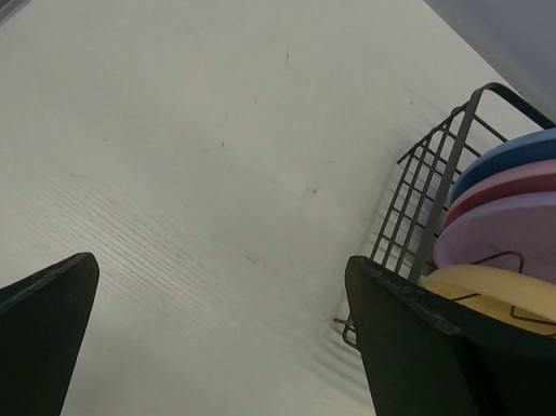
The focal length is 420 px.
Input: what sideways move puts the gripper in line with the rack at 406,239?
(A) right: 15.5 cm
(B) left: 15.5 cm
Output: A
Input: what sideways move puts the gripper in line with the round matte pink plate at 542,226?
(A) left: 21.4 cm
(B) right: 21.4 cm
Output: B
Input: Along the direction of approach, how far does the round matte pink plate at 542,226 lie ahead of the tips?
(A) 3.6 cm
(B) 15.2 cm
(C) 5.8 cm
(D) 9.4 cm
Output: D
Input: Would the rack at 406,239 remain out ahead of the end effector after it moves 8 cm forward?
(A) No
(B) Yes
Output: B
